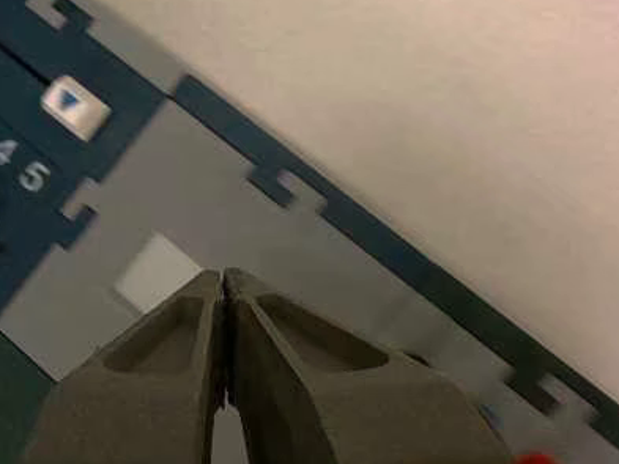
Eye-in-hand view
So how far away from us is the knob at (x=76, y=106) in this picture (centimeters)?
~20.2 centimeters.
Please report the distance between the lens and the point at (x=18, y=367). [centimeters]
~22.0 centimeters.
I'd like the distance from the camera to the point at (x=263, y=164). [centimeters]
~21.8 centimeters.
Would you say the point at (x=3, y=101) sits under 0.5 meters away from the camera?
Yes.
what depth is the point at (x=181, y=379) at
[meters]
~0.088 meters.
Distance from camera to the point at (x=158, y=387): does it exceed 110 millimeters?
No.
